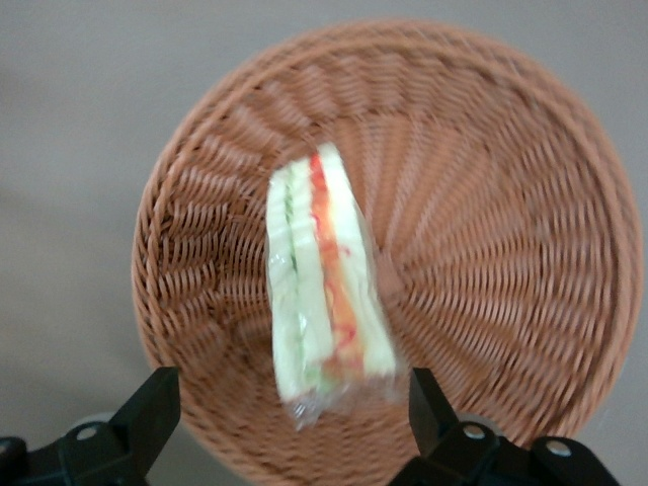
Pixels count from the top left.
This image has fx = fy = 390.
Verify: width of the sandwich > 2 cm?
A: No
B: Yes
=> B: Yes
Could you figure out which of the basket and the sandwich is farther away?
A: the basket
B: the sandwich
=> A: the basket
